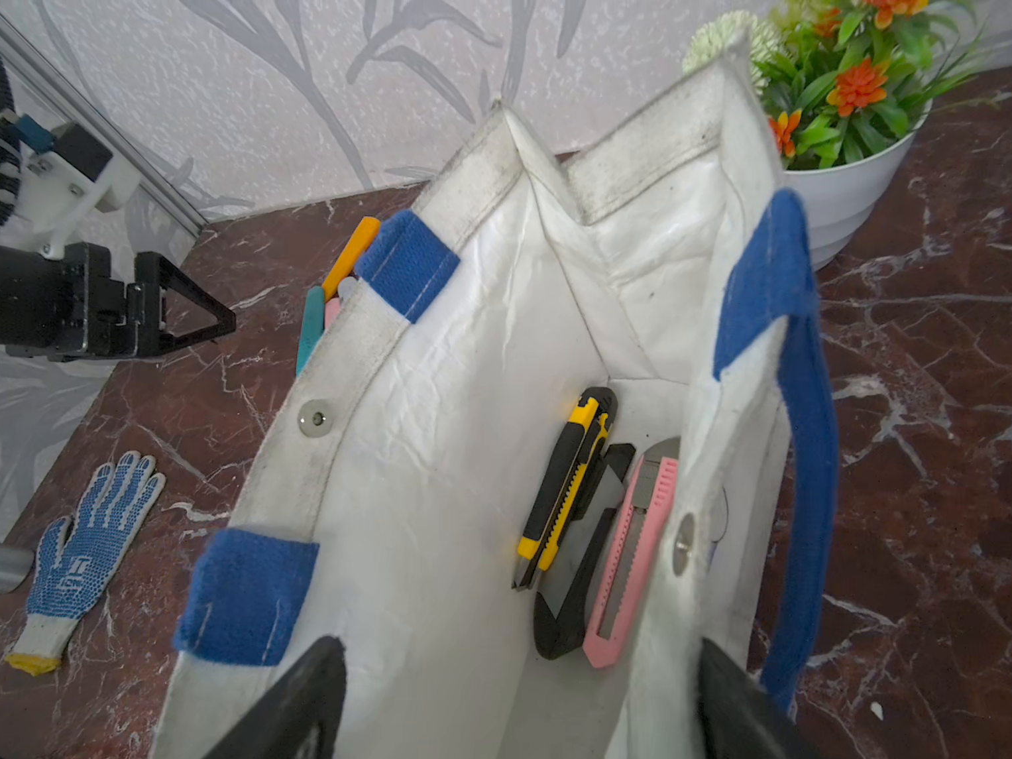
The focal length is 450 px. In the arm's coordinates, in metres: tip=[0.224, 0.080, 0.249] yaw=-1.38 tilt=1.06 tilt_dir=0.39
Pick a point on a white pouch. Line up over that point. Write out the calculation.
White pouch: at (551, 280)
Spot straight below the gripper: (629, 688)
Gap right in the image: about -0.004 m
Gap up in the image: about 0.190 m
Image right, in the arm's axes = (cos(yaw), sin(yaw)) = (cos(-1.38), sin(-1.38)) = (0.190, -0.982)
Image up, in the arm's axes = (-sin(yaw), cos(yaw)) = (0.982, 0.190)
Move = gap right * image right + gap up * image up = -0.004 * (0.190, -0.982) + 0.190 * (0.982, 0.190) = (0.186, 0.040) m
Target = tip + move = (0.224, 0.080) + (0.186, 0.040) = (0.410, 0.120) m
Distance to move = sqrt(0.186^2 + 0.040^2) = 0.190 m
Lined up to begin with (within 0.02 m)? 0.190 >= 0.02, so no
